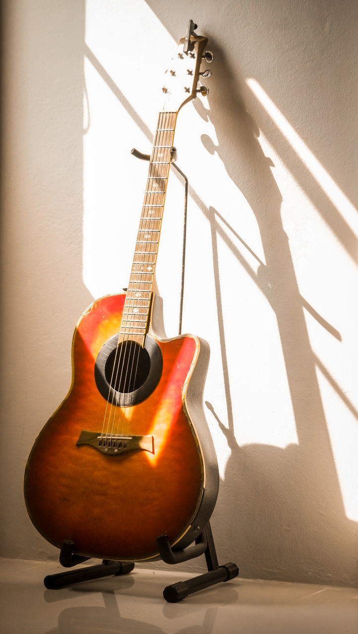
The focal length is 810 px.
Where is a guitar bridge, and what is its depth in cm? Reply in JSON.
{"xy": [116, 443], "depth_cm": 149.6}
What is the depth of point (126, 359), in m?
1.554
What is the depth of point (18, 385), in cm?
185.7
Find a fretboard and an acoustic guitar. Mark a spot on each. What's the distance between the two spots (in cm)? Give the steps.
Fretboard: pixel (148, 234), depth ≈ 162.6 cm
Acoustic guitar: pixel (131, 398), depth ≈ 152.5 cm
Difference in the image plane ≈ 32.1 cm
Depth difference = 162.6 - 152.5 = 10.1 cm
Distance = √(difference in the image plane² + depth difference²) = √(32.1² + 10.1²) = 33.7 cm
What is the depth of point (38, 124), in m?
1.906
